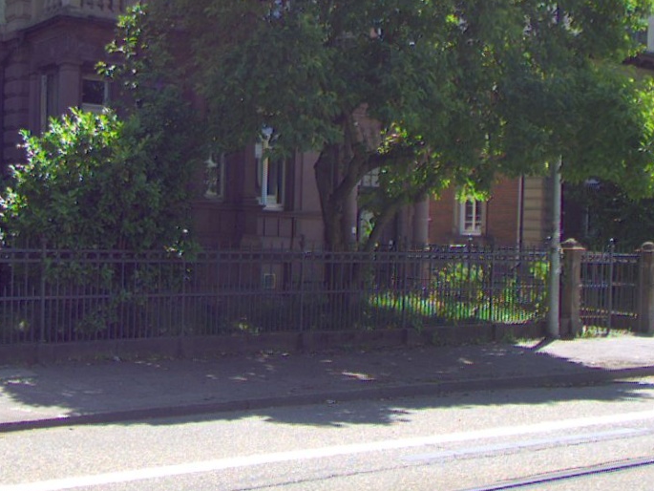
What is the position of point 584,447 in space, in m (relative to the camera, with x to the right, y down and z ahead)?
(1.90, 1.49, 7.87)

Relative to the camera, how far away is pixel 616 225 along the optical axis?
28057mm

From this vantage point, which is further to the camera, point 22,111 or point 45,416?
point 22,111

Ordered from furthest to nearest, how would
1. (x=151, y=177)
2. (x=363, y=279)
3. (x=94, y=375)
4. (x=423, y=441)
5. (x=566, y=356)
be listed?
1. (x=363, y=279)
2. (x=566, y=356)
3. (x=151, y=177)
4. (x=94, y=375)
5. (x=423, y=441)

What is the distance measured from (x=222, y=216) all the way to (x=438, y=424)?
10241mm

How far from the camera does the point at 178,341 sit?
1266cm

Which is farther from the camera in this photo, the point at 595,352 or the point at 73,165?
the point at 595,352

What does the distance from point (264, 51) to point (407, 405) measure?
14.7ft

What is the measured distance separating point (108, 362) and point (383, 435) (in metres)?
4.28

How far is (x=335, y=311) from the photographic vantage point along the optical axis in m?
16.6

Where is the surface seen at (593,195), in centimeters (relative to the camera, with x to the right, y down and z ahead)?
(715, -135, 2881)

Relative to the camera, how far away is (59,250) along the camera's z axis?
12086 millimetres

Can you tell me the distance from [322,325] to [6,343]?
17.2 feet

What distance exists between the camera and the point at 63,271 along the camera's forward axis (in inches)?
453

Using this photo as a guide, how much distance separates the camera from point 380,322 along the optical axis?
50.7ft

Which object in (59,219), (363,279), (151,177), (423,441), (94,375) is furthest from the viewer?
(363,279)

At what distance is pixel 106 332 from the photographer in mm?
12482

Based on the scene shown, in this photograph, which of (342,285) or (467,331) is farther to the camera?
(467,331)

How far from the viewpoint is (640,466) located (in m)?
7.23

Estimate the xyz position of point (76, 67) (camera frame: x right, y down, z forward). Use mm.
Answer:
(-4406, -3064, 16276)

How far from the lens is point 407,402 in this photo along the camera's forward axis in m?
10.3

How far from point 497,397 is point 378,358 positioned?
2487 millimetres

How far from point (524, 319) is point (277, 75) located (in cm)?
807
